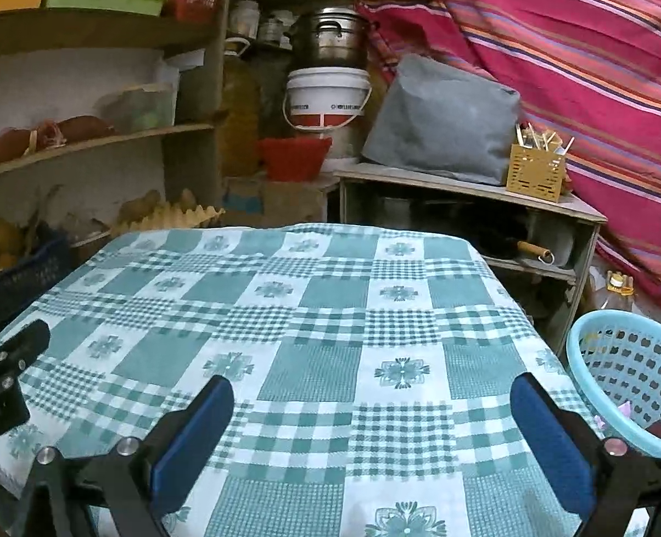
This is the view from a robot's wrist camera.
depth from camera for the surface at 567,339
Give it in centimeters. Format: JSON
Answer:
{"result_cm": 28.1}
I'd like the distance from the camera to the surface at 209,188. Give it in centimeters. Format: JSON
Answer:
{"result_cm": 97.6}
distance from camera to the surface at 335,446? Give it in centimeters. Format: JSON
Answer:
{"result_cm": 21.5}
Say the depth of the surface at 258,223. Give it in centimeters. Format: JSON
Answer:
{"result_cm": 96.9}
